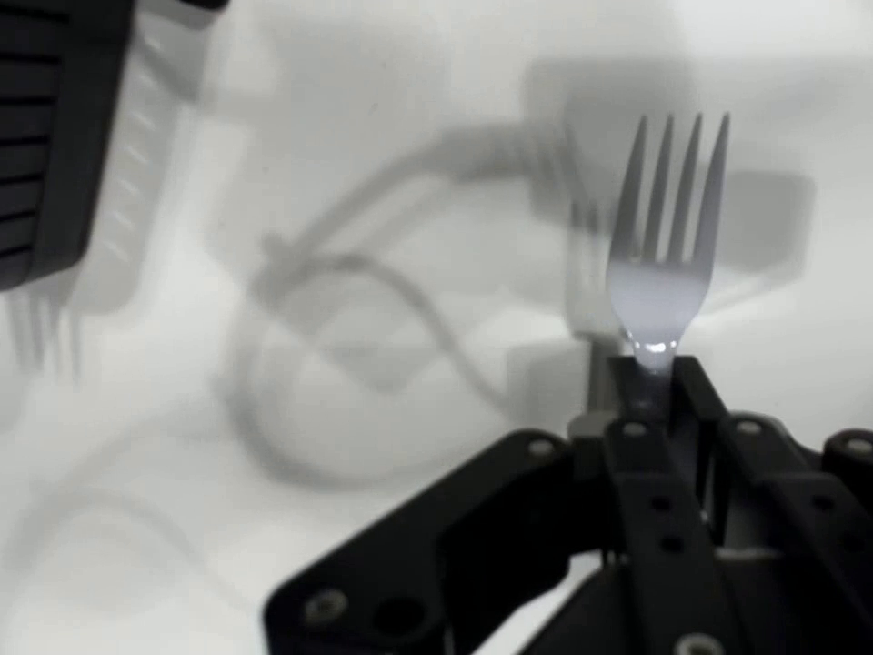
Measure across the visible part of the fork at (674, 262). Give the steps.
True size ≈ 2.8 cm
Edges: (609, 253), (712, 268)
Size in the image = √((712 - 609)² + (268 - 253)²) = 104 px
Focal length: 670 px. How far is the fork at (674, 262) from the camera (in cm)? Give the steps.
Depth = focal length × true size / size in the image = 670 × 2.8 / 104 = 18.0 cm
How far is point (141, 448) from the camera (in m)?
0.228
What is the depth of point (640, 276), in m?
0.182
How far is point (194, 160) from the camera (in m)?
0.192
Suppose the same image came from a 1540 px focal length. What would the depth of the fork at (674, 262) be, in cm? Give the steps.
Depth = focal length × true size / size in the image = 1540 × 2.8 / 104 = 41.5 cm
